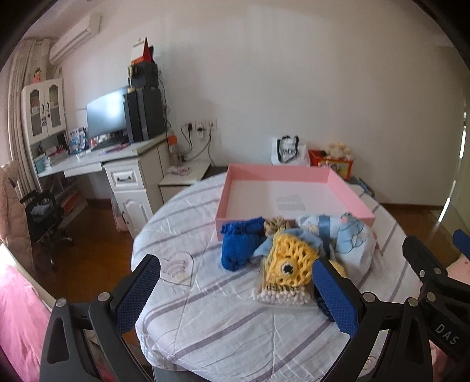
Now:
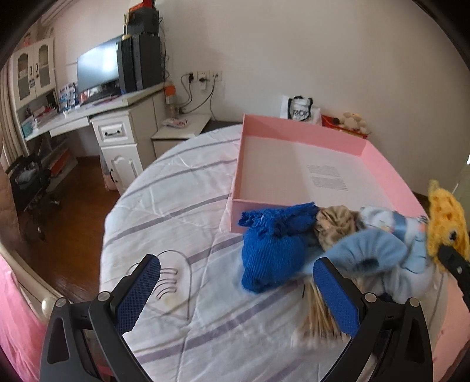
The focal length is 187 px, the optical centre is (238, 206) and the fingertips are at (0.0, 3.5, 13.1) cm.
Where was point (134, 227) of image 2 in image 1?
[157, 241]
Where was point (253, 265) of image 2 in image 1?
[226, 251]
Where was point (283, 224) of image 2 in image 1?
[242, 228]
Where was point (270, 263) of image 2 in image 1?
[235, 249]
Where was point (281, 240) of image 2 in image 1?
[240, 235]
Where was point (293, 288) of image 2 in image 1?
[254, 268]
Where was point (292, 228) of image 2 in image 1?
[248, 230]
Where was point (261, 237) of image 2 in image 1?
[229, 234]
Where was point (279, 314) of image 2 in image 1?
[245, 282]
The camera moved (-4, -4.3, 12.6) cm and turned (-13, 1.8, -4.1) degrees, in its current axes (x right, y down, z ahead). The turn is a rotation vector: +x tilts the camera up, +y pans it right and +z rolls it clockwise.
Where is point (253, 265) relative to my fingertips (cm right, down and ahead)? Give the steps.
In image 1: (226, 251)
Lens distortion: small
Corrected for the turn = (226, 251) rotated by (13, -1.8, 4.1) degrees = (219, 207)
Disparity in y = 207 − 265 = -58 px
Pixels from centre = 207 − 206 = 1 px
Depth = (focal length × move down − pixels from centre × move ahead) ÷ disparity = (187 × (-4.3) − 1 × 12.6) ÷ (-58) = (-804.1 − 12.6) ÷ (-58) = -816.7 ÷ (-58) = 14.1 cm
Right of the camera ≈ 1.2 cm
Down from the camera ≈ 4.6 cm
From the fingertips = (right, down, depth) − fingertips = (1.2, 4.6, 14.1) − (0.0, 3.5, 13.1) = (1.2, 1.1, 1.0) cm
Is that point where the fingertips would close? maybe
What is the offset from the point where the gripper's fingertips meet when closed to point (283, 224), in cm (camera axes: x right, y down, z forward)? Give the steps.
In image 1: (242, 228)
Lens distortion: small
Corrected for the turn = (242, 228) rotated by (13, -1.8, 4.1) degrees = (236, 185)
Disparity in x = 236 − 283 = -47 px
Pixels from centre = 236 − 238 = -2 px
Depth = (focal length × move right − pixels from centre × move ahead) ÷ disparity = (187 × (-4) − (-2) × 12.6) ÷ (-47) = (-748 − (-25.2)) ÷ (-47) = -722.8 ÷ (-47) = 15.4 cm
Right of the camera ≈ 3.8 cm
Down from the camera ≈ 1.6 cm
From the fingertips = (right, down, depth) − fingertips = (3.8, 1.6, 15.4) − (0.0, 3.5, 13.1) = (3.8, -1.9, 2.3) cm
Is that point where the fingertips would close? no
